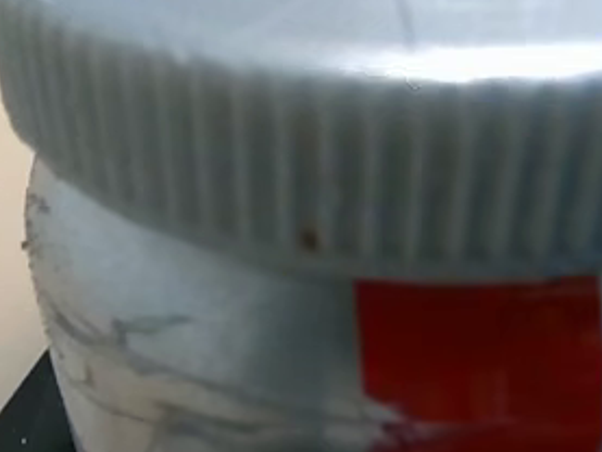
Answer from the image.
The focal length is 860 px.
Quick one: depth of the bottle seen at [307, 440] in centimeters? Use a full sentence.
In camera coordinates, the bottle seen at [307, 440] has a depth of 6.0 cm.
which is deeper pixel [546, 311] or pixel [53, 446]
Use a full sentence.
Of the pair pixel [546, 311] and pixel [53, 446], the one farther out is pixel [53, 446].
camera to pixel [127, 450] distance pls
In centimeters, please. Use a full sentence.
In this image, the depth of pixel [127, 450] is roughly 6.8 cm.
